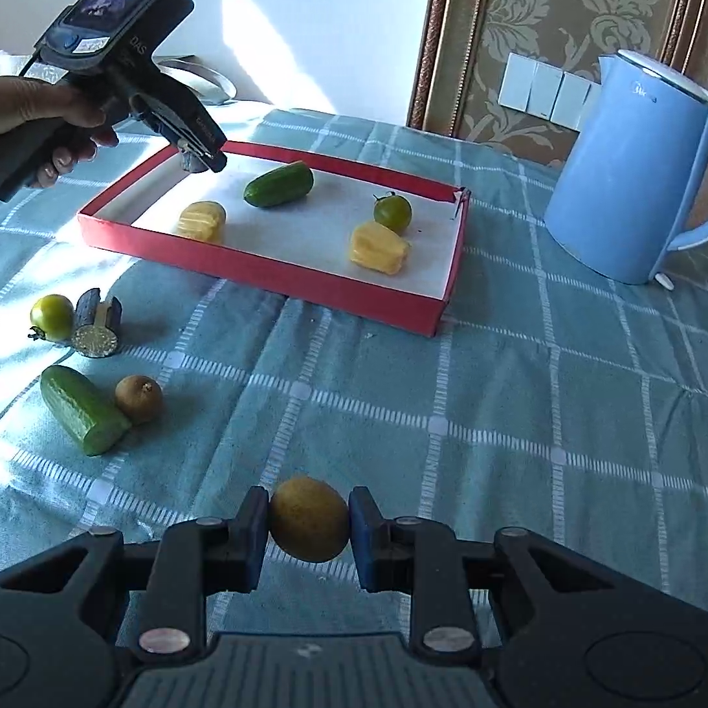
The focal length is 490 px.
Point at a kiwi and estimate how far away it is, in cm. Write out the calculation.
Position in the image: (310, 525)
Edge pixels: (309, 477), (309, 562)
Size in the image = 562 - 477 = 85 px
Physical size ≈ 2.5 cm
Depth = focal length * physical size / size in the image = 490 * 2.5 / 85 = 14.4 cm
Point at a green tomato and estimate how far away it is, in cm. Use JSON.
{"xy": [393, 212], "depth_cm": 40.6}
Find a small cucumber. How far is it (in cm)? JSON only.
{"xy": [83, 411], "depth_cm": 25.4}
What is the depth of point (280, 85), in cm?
76.5
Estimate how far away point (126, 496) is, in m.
0.253
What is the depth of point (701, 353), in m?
0.372
